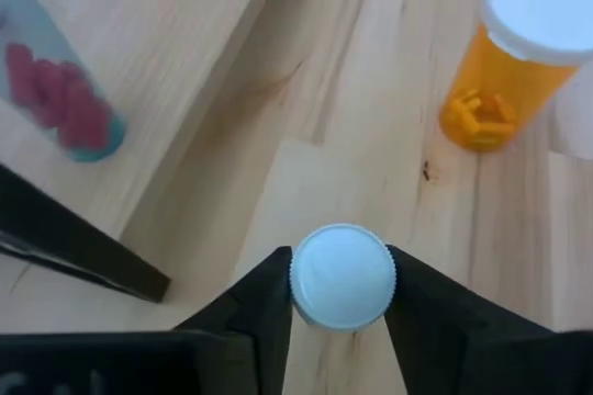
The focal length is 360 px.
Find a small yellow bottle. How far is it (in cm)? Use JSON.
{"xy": [538, 36], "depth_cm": 12.0}
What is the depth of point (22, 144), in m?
0.125
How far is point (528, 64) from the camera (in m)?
0.125
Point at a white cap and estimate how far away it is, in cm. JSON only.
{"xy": [344, 269], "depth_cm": 8.8}
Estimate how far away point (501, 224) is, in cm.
16.0
